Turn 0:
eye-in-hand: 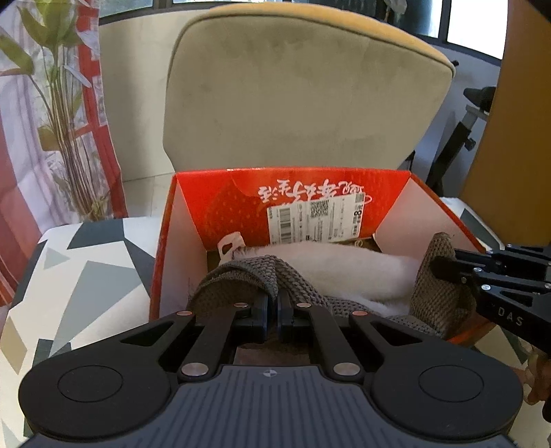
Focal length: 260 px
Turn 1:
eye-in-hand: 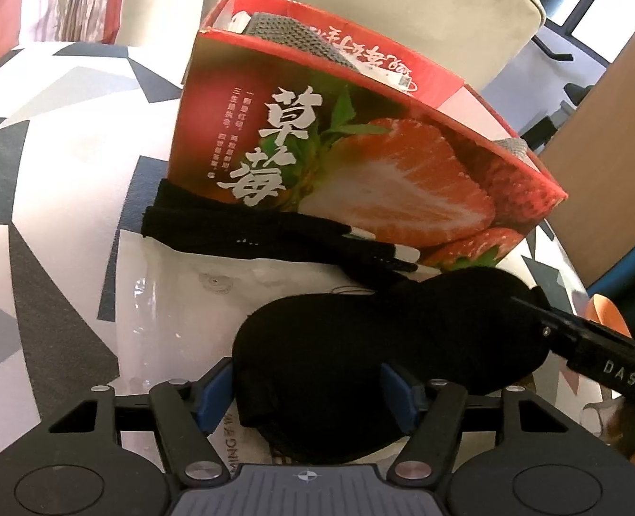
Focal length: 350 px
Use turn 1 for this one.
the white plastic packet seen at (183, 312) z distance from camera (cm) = 16.9
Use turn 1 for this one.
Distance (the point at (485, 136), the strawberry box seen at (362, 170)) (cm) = 21.8
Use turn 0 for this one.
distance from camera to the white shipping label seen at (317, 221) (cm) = 32.8
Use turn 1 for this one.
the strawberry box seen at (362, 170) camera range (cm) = 21.9
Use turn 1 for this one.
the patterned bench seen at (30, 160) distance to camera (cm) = 20.1
